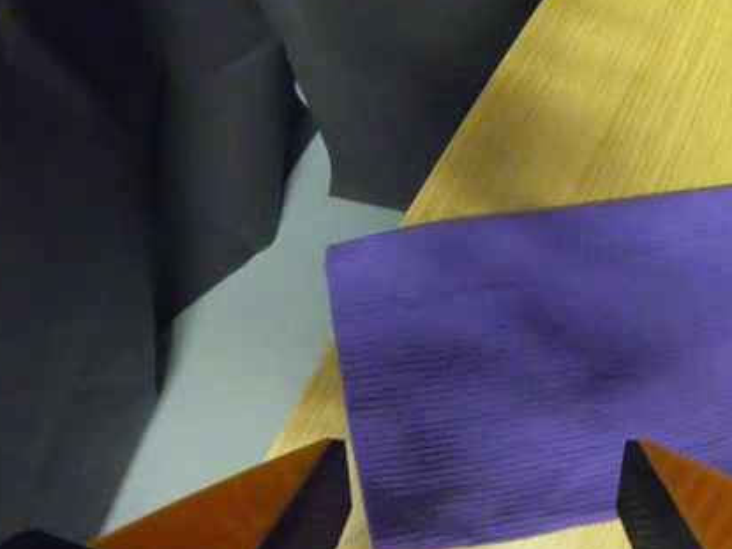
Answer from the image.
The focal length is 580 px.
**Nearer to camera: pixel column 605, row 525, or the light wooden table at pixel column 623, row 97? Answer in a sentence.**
The nearer one is pixel column 605, row 525.

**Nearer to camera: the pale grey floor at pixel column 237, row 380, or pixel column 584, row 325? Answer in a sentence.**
The nearer one is pixel column 584, row 325.

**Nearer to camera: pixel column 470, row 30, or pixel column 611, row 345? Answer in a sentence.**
The nearer one is pixel column 611, row 345.

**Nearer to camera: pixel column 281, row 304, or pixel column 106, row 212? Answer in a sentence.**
The nearer one is pixel column 106, row 212.

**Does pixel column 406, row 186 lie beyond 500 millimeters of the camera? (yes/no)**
yes

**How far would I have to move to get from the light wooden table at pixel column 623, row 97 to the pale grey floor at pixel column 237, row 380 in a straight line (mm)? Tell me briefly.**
approx 768 millimeters

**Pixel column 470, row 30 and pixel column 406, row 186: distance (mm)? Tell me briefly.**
Roughly 352 millimeters.

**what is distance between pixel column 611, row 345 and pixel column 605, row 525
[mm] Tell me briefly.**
Approximately 76 millimeters.

